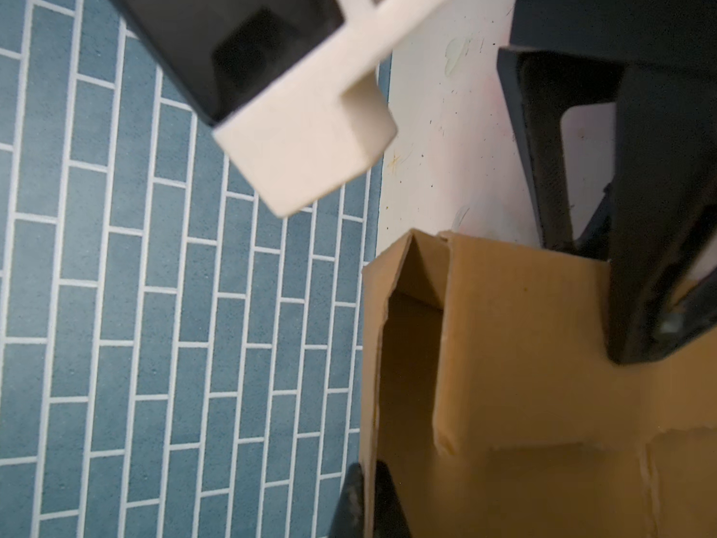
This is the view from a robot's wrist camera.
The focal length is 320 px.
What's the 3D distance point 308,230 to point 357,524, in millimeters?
I get 438 mm.
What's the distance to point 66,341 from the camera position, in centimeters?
It's 37.6 cm away.
